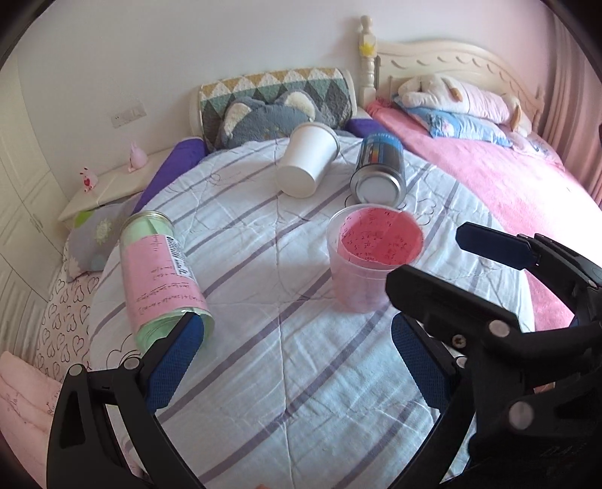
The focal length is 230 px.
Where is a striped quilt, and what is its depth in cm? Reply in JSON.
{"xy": [300, 392], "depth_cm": 14.5}
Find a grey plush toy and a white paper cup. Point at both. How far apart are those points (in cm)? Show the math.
Grey plush toy: at (249, 119), depth ≈ 79.2 cm
White paper cup: at (314, 146), depth ≈ 27.6 cm
Difference in the image plane ≈ 42.2 cm
Depth difference = 79.2 - 27.6 = 51.6 cm
Total distance = √(difference in the image plane² + depth difference²) = √(42.2² + 51.6²) = 66.7 cm
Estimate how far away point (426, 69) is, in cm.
82.7
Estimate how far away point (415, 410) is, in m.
0.12
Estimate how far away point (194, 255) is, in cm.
24.0
